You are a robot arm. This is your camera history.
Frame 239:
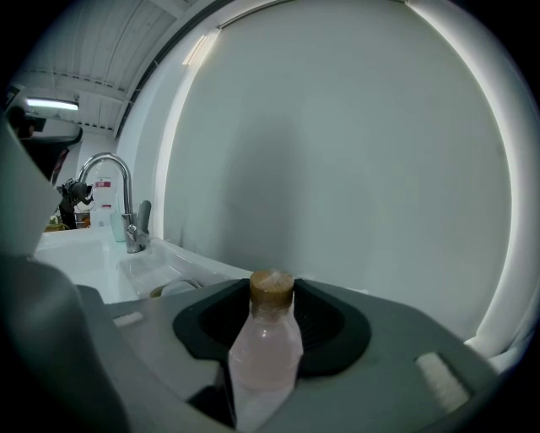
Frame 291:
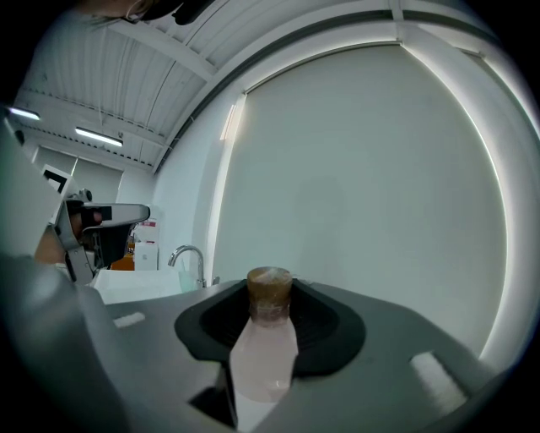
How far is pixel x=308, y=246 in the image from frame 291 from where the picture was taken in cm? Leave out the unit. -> 48.1
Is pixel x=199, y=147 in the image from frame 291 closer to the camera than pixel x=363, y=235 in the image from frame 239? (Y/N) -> N
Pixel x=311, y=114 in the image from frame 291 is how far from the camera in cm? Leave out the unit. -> 56.6
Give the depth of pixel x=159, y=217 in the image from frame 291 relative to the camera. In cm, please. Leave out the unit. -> 130.5
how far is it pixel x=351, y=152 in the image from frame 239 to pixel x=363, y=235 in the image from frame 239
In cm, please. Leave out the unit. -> 19.1
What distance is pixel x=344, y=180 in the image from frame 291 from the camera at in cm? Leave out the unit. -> 44.1
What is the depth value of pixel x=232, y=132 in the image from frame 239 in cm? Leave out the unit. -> 35.9
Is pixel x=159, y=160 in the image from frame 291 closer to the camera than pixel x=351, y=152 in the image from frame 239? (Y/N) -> N
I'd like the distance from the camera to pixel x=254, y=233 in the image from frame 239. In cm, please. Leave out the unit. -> 34.5
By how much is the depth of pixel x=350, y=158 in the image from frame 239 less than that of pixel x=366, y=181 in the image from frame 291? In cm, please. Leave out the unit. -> 15.0
